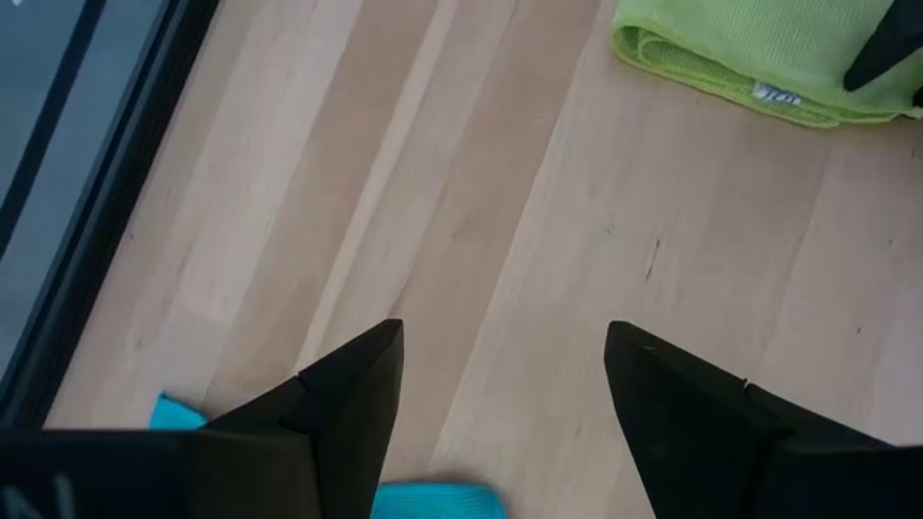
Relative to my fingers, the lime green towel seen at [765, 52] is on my right.
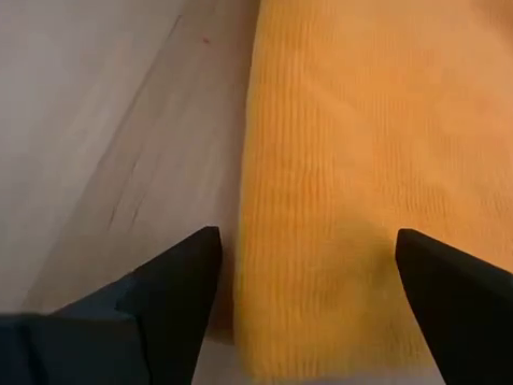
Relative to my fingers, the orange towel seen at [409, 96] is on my right.
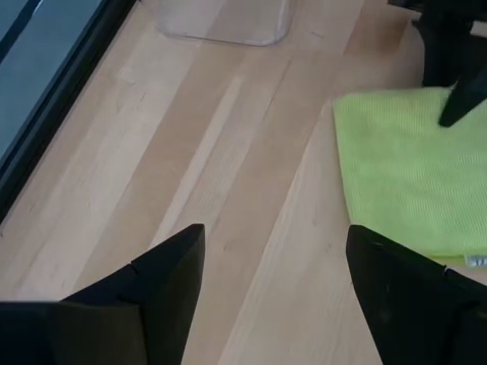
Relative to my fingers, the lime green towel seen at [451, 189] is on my right.
